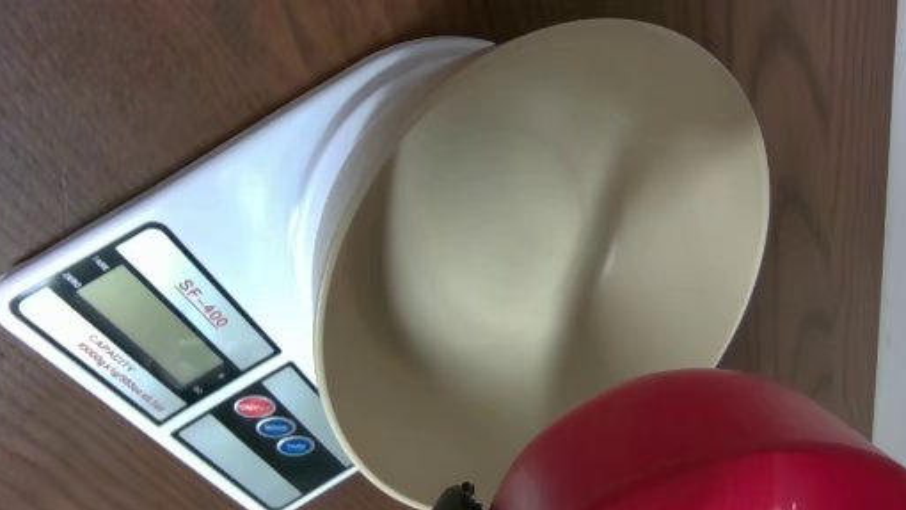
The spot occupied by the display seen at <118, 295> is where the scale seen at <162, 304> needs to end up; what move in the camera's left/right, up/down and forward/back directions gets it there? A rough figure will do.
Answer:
1 cm to the left, 0 cm up, 1 cm back
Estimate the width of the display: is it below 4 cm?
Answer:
Yes
